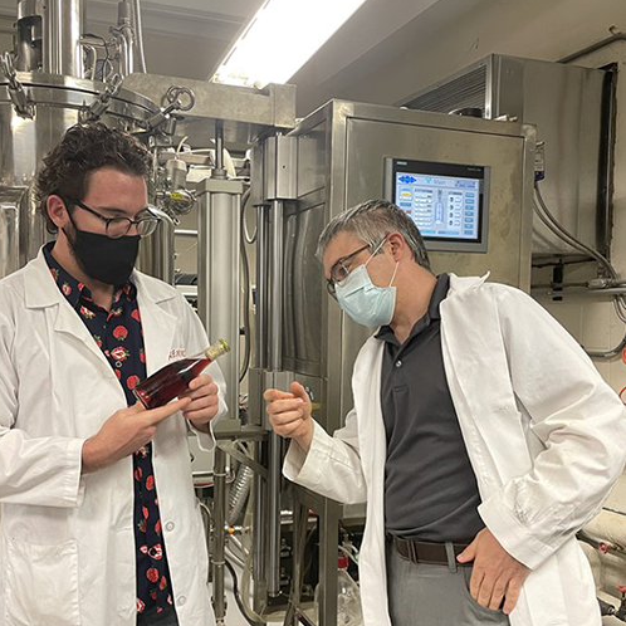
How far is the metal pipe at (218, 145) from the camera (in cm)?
207.4
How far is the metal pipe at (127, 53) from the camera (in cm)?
196.7
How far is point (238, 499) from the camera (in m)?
3.71
